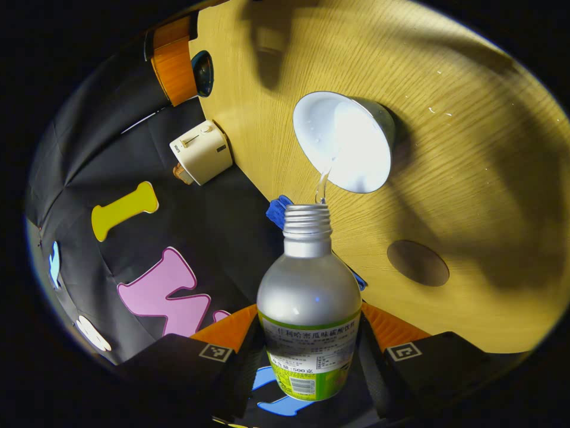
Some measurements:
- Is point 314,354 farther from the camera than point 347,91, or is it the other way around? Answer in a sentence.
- Depth comparison of point 314,354 and point 347,91: the farther is point 347,91.
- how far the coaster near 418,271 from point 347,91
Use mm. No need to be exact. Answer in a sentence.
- The 3D distance between the coaster near 418,271 and point 347,91 comes to 262 mm.
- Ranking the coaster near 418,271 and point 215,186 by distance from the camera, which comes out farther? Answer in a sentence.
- Comparing point 215,186 and the coaster near 418,271, the more distant object is point 215,186.
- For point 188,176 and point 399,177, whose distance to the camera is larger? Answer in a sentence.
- Between point 399,177 and point 188,176, the one that lies farther from the camera is point 188,176.
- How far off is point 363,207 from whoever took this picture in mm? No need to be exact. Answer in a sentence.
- The depth at point 363,207 is 222 mm.
